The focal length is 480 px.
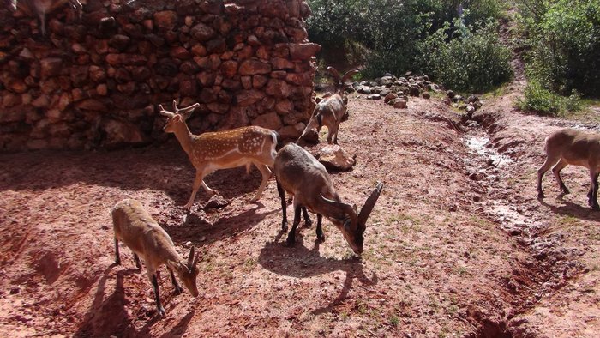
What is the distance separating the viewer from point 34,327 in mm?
5852

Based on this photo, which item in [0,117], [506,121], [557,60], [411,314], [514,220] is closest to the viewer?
[411,314]

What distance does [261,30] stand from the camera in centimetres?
997

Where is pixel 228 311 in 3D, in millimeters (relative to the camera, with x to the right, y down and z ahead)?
(-778, 1550, 5266)

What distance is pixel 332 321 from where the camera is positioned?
496 centimetres

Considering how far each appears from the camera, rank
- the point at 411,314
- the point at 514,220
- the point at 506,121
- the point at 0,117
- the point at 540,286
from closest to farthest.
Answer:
the point at 411,314
the point at 540,286
the point at 514,220
the point at 0,117
the point at 506,121

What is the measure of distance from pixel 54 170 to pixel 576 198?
919 centimetres

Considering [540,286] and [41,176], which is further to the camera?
[41,176]

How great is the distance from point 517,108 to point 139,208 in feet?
36.2

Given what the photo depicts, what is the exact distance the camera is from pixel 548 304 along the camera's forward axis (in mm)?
5660

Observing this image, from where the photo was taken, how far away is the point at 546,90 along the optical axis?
554 inches

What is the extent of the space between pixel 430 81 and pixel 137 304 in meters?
15.2

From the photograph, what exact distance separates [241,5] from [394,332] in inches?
293

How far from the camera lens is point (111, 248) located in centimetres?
679

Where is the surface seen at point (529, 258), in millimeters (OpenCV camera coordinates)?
(3188, 1245, 6738)

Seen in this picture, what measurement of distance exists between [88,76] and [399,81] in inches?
424

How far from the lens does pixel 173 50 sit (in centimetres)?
973

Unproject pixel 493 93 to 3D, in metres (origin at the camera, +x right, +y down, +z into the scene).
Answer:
(6.52, -2.56, 16.36)

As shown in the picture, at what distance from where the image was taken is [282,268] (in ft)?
19.6

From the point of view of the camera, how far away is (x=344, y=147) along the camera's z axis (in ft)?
35.0

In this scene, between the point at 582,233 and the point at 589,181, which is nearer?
the point at 582,233

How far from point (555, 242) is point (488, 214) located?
1.35m

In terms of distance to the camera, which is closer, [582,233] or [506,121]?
[582,233]
